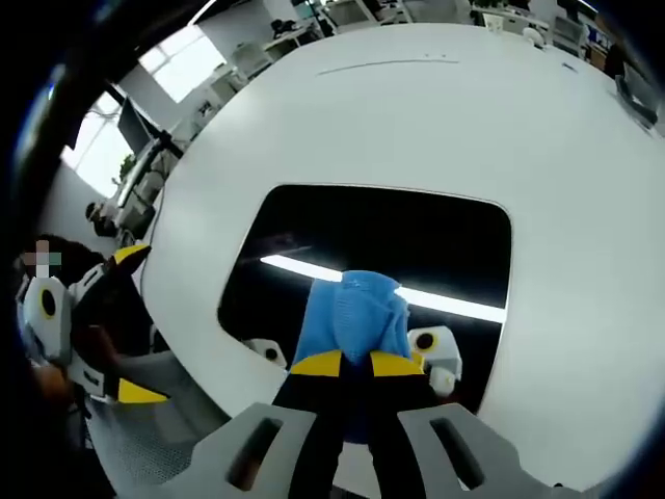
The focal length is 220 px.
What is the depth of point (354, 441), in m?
0.083
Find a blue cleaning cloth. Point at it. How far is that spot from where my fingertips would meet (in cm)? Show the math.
Where the fingertips would meet: pixel (362, 342), depth ~ 12.8 cm
Blue cleaning cloth: pixel (356, 316), depth ~ 10.6 cm
Ahead = object depth - fingertip depth = 10.6 - 12.8 = -2.2 cm
Right of the fingertips ~ -0.5 cm
Down from the fingertips ~ -2.4 cm
Distance = sqrt(ahead**2 + right**2 + down**2) = sqrt((-2.2)**2 + (-0.5)**2 + (-2.4)**2) = 3.3 cm
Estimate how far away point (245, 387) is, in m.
0.150
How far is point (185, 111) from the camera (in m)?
2.849
